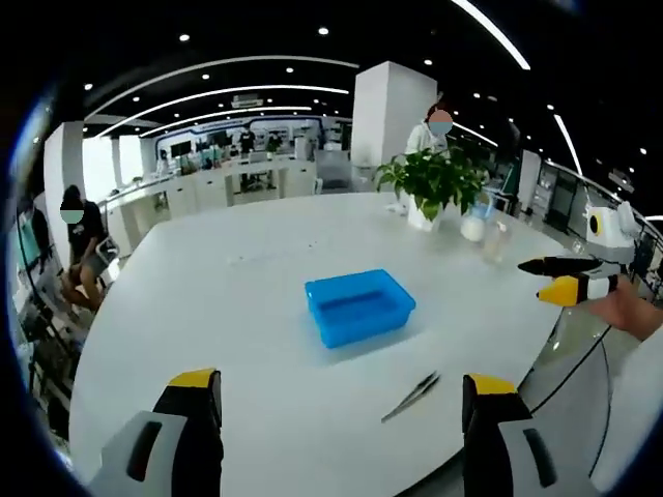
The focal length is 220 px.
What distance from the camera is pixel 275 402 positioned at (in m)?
0.252

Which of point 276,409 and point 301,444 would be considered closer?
point 301,444

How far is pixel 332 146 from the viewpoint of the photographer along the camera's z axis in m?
2.705

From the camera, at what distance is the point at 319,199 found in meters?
1.073

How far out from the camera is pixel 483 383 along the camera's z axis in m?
0.080

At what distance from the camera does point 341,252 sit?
24.15 inches

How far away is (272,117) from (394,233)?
16.201 ft

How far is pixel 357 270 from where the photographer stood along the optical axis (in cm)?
54.0

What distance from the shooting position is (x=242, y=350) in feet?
1.050

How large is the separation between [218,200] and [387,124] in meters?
2.264

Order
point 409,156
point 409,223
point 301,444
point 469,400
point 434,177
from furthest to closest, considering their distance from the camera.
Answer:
point 409,223 > point 409,156 > point 434,177 > point 301,444 > point 469,400

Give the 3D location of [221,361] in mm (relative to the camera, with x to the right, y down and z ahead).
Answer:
(-201, 152, 293)

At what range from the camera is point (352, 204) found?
101.7 centimetres

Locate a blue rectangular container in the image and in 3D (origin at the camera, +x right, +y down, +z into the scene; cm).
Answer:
(357,307), at (2.7, 7.6, 42.6)

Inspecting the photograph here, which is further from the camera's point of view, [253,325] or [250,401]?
[253,325]

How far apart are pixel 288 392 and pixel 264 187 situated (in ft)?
13.954

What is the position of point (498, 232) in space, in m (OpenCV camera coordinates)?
(0.478, -0.111, 0.550)

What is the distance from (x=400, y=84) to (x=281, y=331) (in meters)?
3.081
